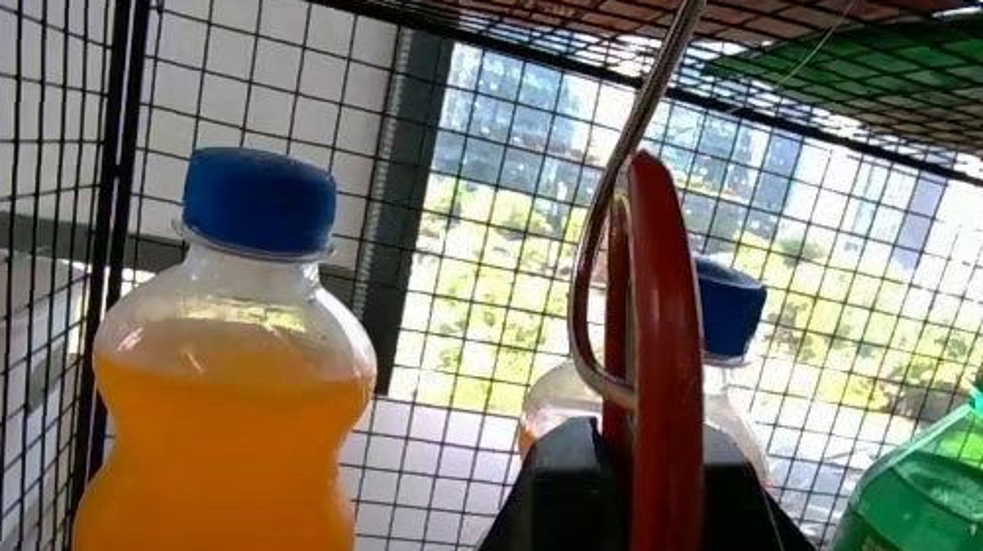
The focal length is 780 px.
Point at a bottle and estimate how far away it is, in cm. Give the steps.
Location: (232, 365)
Opposite edges: (98, 473), (347, 501)
Span in the image = √((347 - 98)² + (501 - 473)²) = 251 px
Physical span ≈ 5.3 cm
Distance from the camera = focal length · physical span / span in the image = 780 · 5.3 / 251 = 16.5 cm
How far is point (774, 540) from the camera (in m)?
0.066
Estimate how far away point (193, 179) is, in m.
0.152
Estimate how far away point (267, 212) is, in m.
0.154
